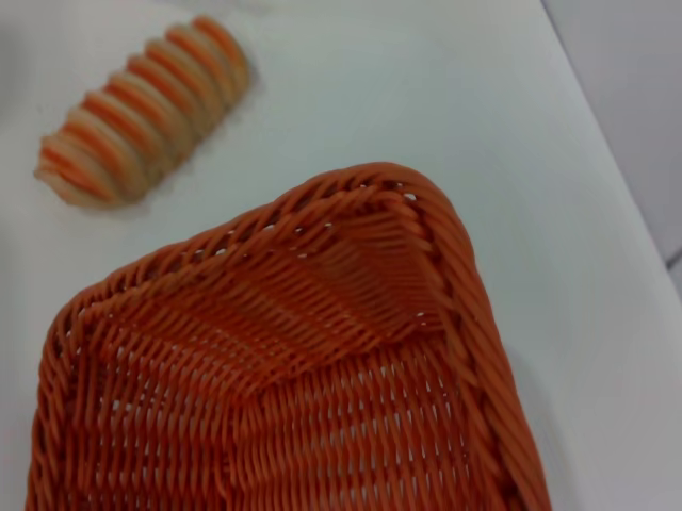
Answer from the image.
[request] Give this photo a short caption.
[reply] An empty woven basket sits beside a striped bread-like item on a white surface.
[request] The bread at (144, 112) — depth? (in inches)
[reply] 14.4 inches.
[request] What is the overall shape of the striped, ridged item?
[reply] Elongated oval with ridges
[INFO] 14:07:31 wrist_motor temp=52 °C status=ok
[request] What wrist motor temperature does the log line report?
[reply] 52 °C
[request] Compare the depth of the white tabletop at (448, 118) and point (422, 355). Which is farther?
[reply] The white tabletop at (448, 118).
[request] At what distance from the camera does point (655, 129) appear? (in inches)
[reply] 14.5 inches.
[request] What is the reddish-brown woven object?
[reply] A wicker basket
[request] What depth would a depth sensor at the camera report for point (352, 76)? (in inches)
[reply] 17.0 inches.
